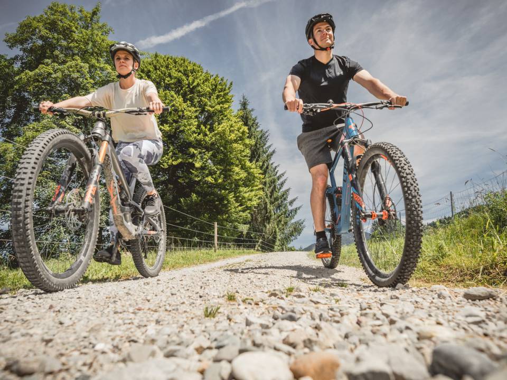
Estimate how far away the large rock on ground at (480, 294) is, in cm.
159.4
